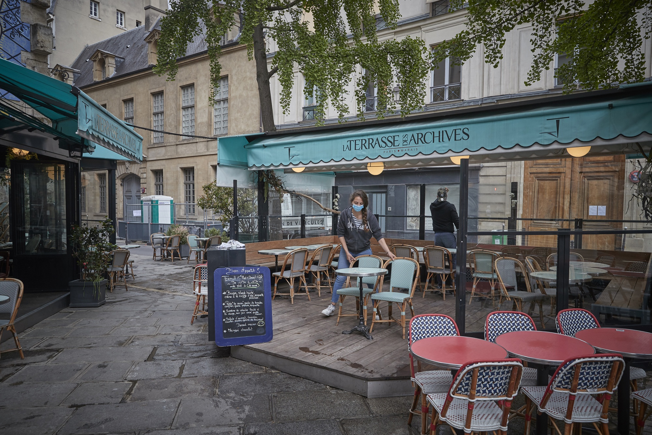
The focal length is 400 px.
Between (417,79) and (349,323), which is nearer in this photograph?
(349,323)

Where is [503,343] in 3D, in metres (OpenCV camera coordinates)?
(1.34, 0.95, 3.03)

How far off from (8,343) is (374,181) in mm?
14219

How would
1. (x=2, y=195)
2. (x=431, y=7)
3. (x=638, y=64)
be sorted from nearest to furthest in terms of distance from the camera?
1. (x=638, y=64)
2. (x=2, y=195)
3. (x=431, y=7)

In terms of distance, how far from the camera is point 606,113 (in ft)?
14.5

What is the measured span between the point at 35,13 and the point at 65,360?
585 centimetres

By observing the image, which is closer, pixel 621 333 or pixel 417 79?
pixel 621 333

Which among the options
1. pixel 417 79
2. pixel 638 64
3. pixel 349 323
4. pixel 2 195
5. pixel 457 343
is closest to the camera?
pixel 457 343

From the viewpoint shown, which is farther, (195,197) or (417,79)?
(195,197)

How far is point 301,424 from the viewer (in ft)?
10.8

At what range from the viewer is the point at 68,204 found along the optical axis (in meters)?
7.70

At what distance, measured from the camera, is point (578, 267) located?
15.0 ft

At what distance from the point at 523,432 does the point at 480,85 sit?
12.9 meters

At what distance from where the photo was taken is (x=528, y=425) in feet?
9.58

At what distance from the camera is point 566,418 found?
2.51 m

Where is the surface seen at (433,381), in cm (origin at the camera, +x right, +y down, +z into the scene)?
(83, 127, 310)

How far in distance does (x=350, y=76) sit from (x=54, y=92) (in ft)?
42.1

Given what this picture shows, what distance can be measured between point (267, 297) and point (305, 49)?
7.23 meters

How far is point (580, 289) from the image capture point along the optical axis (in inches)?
179

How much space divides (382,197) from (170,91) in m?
14.0

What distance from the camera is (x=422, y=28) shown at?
15.2 m

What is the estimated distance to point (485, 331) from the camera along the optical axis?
136 inches

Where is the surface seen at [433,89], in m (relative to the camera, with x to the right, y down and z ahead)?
(4.03, -4.80, 15.05)
